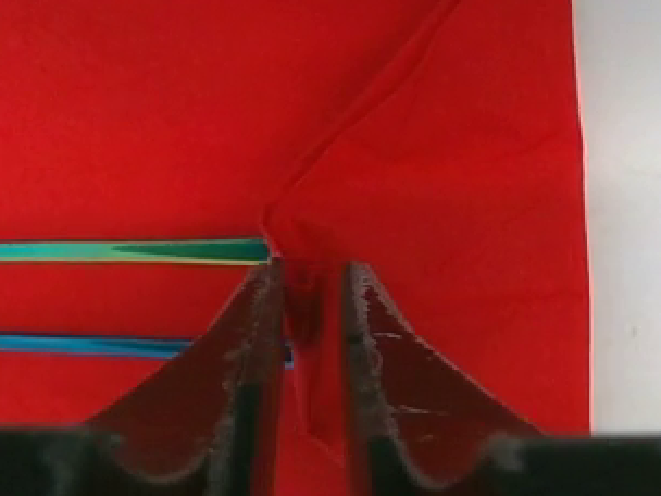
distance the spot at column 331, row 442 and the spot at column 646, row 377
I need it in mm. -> Approximately 68mm.
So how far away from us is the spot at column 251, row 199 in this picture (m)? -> The spot at column 251, row 199 sits about 0.188m away.
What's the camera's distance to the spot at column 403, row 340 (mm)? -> Approximately 108mm.
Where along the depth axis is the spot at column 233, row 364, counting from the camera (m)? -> I'd estimate 0.100m.
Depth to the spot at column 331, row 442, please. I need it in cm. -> 19.1cm.
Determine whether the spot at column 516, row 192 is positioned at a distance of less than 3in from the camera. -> no
